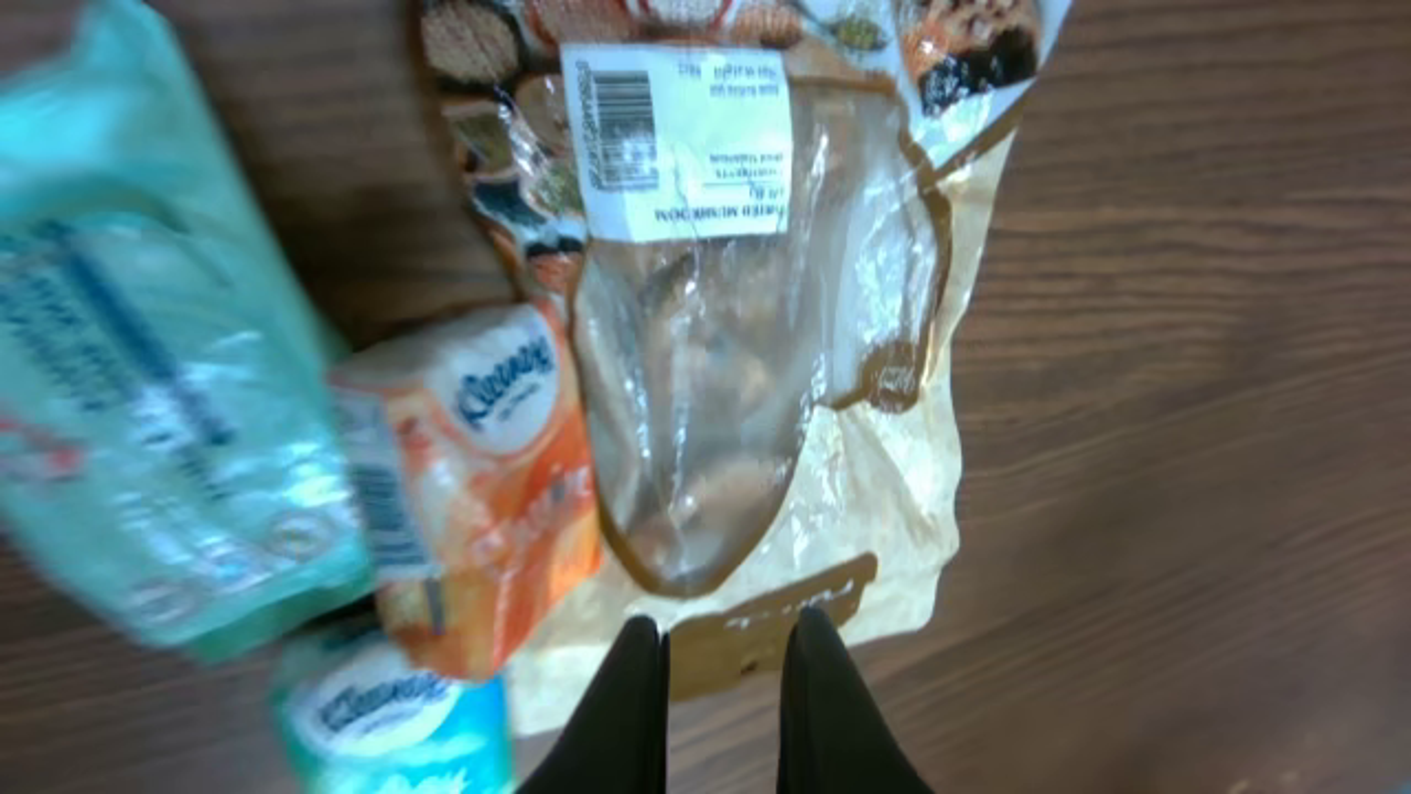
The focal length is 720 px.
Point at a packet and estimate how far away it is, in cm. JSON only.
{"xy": [464, 428], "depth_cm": 14.8}
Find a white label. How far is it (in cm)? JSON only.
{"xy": [677, 109], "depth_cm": 14.9}
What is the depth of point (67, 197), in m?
0.125
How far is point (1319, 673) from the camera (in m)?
0.409
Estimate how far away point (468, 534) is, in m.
0.153
